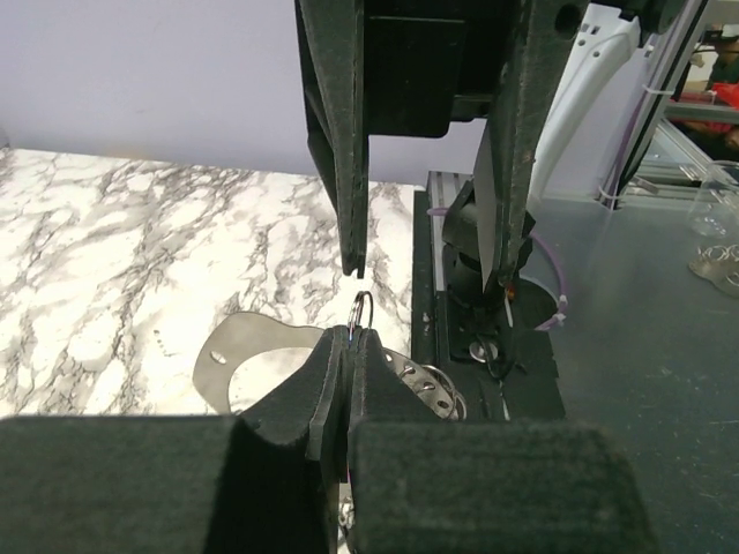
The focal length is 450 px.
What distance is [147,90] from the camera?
716 mm

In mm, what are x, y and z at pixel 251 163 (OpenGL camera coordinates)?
(-212, 207, -784)

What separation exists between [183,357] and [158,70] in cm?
48.6

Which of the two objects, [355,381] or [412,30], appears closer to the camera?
[355,381]

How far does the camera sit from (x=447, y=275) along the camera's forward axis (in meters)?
0.568

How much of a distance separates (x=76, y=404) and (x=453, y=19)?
17.56 inches

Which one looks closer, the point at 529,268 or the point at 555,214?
the point at 529,268

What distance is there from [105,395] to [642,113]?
30.33 inches

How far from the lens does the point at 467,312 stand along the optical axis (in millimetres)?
528

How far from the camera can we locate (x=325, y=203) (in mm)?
696

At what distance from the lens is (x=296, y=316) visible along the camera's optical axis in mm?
515

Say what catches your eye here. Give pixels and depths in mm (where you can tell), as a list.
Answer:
- grey perforated metal plate (225, 353): 464 mm
- thin metal keyring (358, 309)

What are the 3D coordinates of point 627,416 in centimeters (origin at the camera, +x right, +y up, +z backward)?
(25.2, -13.2, -44.4)

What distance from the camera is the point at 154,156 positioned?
2.591ft

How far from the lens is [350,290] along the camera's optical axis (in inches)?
21.84

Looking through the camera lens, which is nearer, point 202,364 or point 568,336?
point 202,364

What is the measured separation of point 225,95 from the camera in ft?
2.335

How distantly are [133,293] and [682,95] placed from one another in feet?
4.389
